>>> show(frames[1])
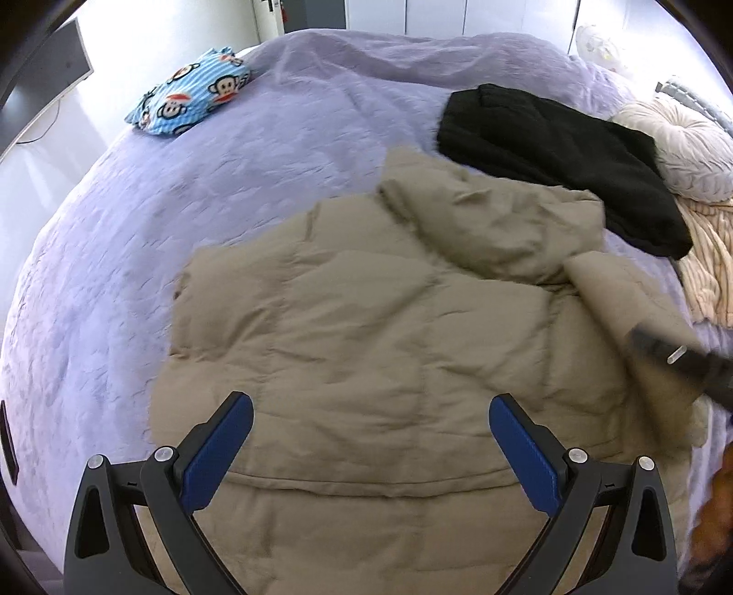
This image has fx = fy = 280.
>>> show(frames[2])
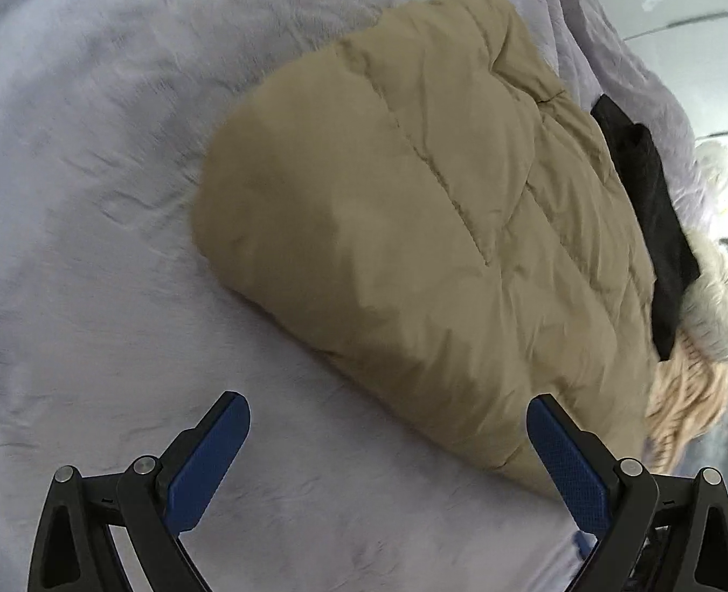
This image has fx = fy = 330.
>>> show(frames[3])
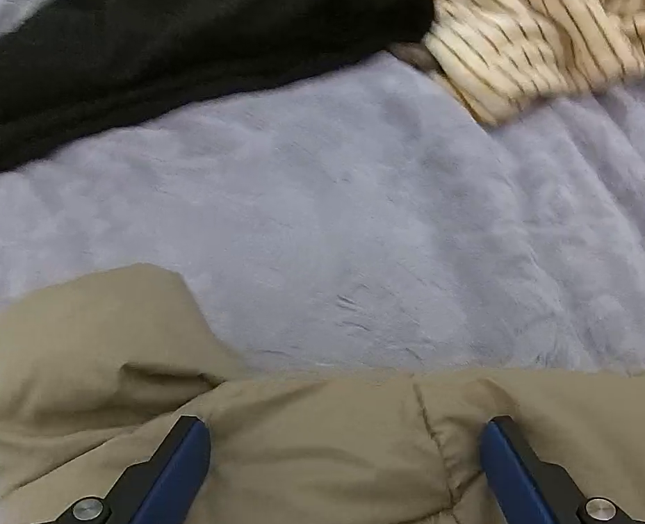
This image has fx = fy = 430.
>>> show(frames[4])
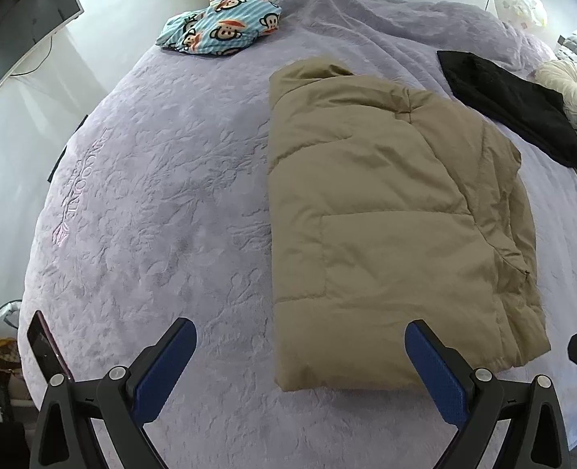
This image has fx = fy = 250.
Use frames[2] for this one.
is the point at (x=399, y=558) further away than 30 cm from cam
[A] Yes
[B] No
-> B
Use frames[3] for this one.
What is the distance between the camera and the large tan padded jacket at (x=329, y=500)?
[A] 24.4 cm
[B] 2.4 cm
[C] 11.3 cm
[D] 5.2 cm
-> C
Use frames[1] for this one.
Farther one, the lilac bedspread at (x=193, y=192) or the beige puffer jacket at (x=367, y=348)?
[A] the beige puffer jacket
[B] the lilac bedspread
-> B
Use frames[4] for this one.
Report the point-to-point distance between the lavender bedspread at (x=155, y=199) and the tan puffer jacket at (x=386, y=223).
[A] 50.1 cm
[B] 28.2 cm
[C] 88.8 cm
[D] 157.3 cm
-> B
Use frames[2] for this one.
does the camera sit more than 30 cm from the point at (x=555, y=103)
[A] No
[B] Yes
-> A
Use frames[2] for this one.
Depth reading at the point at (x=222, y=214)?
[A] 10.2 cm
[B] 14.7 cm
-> A
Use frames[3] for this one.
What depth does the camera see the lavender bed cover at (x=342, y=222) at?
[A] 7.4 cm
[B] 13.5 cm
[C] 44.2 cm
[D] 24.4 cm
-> D
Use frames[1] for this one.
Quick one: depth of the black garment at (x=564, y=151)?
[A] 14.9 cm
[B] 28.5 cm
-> B
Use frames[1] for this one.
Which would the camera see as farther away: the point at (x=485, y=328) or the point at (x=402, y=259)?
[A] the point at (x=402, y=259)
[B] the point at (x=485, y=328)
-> A
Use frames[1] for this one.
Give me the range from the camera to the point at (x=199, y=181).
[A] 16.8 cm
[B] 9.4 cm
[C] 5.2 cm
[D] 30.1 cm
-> D
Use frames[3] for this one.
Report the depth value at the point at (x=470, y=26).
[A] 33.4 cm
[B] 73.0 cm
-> A
